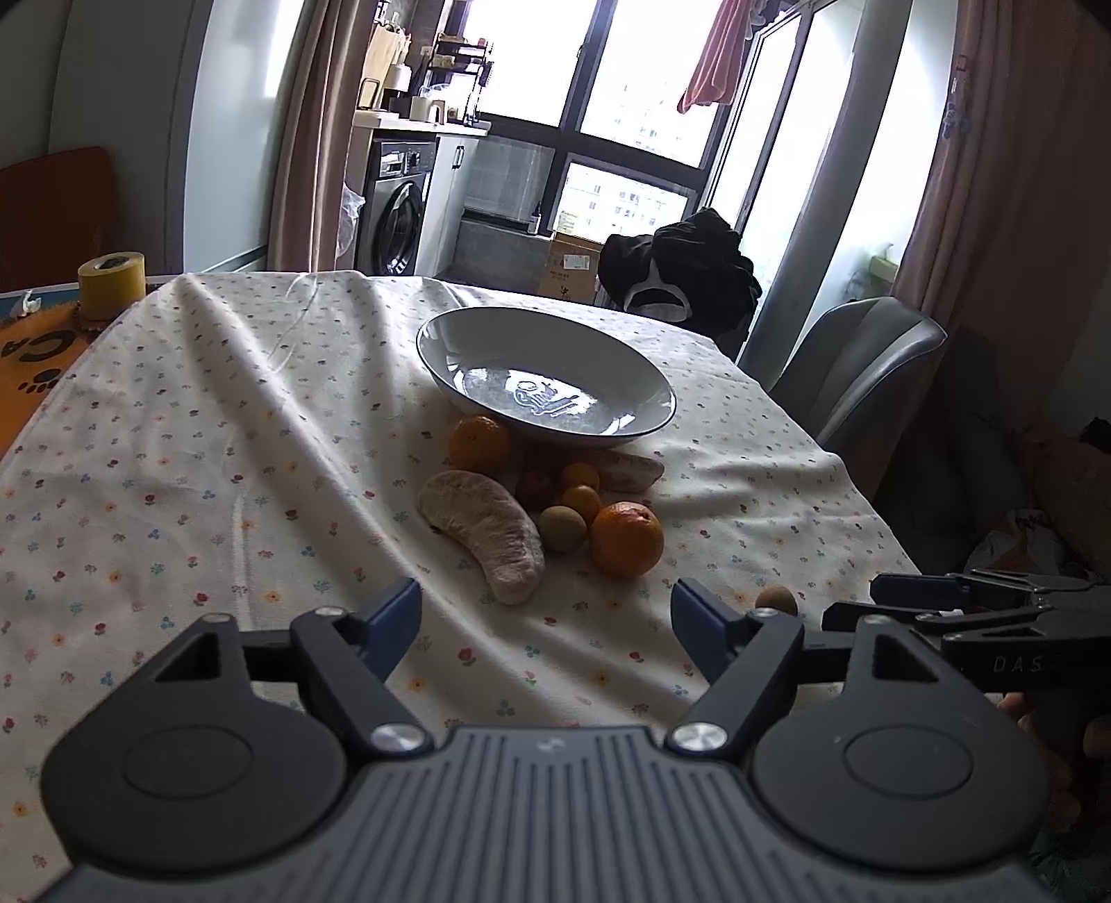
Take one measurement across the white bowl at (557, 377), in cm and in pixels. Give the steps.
Real span: about 20.5 cm
Edges: (419, 329), (667, 422)
Apparent span = sqrt((667 - 419)^2 + (422 - 329)^2) = 265 px
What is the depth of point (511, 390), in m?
0.413
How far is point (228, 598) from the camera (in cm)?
20.2
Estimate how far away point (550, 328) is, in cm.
47.4
